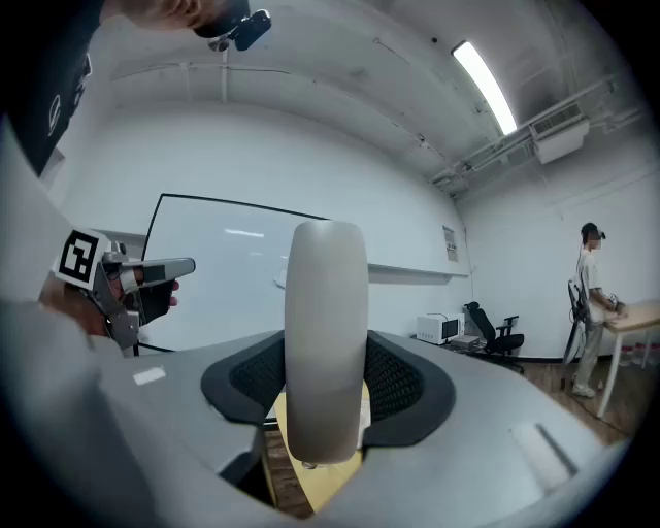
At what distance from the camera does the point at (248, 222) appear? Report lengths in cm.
Around 86.6cm.

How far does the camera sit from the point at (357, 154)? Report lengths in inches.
Around 65.8in.

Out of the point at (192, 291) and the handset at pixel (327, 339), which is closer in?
The handset at pixel (327, 339).

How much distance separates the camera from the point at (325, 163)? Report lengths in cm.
Around 141.8cm.

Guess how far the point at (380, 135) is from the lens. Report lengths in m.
Around 1.766m.

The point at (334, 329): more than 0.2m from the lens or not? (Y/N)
N.

